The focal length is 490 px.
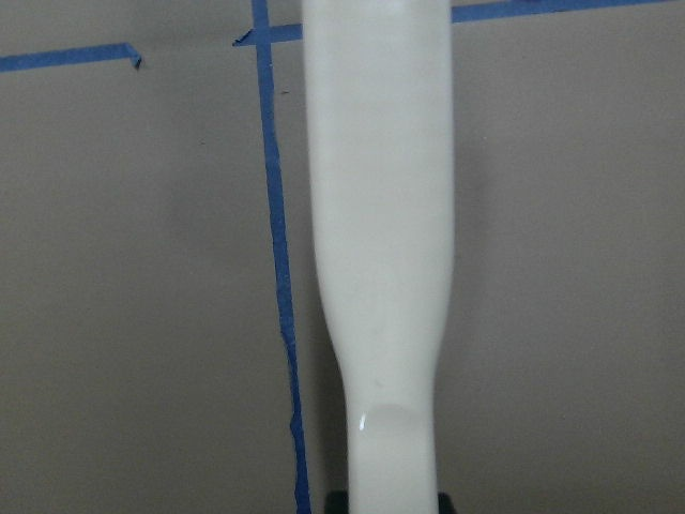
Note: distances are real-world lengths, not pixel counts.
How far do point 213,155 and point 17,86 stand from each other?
141mm

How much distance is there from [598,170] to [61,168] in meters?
0.357

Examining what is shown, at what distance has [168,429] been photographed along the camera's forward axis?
0.343m

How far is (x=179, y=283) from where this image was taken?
0.337 m

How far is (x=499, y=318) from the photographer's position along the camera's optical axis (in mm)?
329

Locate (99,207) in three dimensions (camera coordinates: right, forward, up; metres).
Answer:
(-0.166, 0.335, 0.033)

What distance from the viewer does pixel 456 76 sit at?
0.321m

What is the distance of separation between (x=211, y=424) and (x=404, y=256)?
0.262m

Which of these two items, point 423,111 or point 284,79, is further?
point 284,79

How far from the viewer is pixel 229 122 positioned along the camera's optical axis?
328 mm

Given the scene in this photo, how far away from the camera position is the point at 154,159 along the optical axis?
33.2cm

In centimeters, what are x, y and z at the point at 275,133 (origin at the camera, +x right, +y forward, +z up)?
(-4.5, 32.7, 8.1)

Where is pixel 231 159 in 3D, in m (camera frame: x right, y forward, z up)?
(-0.075, 0.330, 0.064)

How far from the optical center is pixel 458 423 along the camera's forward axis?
0.334 meters

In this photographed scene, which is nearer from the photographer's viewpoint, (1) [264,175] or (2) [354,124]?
(2) [354,124]

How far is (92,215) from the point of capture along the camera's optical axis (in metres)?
0.336

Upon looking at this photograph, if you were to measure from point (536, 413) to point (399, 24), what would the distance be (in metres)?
0.287

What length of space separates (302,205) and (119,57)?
0.156 metres

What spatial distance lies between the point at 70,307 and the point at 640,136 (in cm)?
39.7

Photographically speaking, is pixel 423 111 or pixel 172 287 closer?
pixel 423 111

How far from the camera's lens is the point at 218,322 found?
0.337 metres
